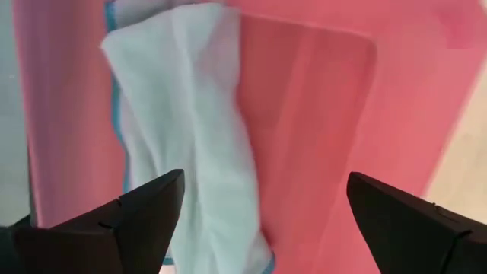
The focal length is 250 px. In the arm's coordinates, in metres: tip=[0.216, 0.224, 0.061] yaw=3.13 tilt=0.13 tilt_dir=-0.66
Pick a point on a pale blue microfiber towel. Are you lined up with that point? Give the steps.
Pale blue microfiber towel: pixel (171, 53)
Going straight down, the gripper lands at: (270, 138)
Gap right in the picture ≈ -0.057 m
Gap up in the picture ≈ 0.058 m
Picture right, in the arm's axes = (cos(yaw), sin(yaw)) = (cos(3.13), sin(3.13)) = (-1.000, 0.012)
Picture up, in the arm's axes = (-sin(yaw), cos(yaw)) = (-0.012, -1.000)
Move = gap right · picture right + gap up · picture up = -0.057 · (-1.000, 0.012) + 0.058 · (-0.012, -1.000) = (0.056, -0.059) m
Goal = tip + move = (0.216, 0.224) + (0.056, -0.059) = (0.272, 0.165) m
Length of the move = √(0.056² + (-0.059)²) = 0.081 m
Lined up (within 0.02 m)? 0.081 ≥ 0.02, so no
